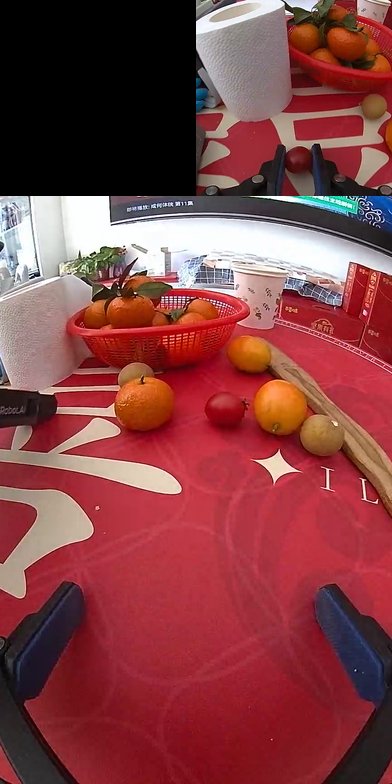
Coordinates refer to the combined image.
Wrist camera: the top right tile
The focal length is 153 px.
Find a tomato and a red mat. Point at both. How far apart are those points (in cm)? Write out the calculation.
Tomato: at (298, 159), depth ≈ 10.3 cm
Red mat: at (373, 178), depth ≈ 11.0 cm
Offset across the image ≈ 6.8 cm
Depth offset = 11.0 − 10.3 = 0.7 cm
Total distance = √(offset across the image² + depth offset²) = √(6.8² + 0.7²) = 6.8 cm
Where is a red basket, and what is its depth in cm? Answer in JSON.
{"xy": [351, 73], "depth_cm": 11.2}
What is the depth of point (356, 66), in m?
0.160
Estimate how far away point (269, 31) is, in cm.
8.9
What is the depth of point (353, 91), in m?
0.167
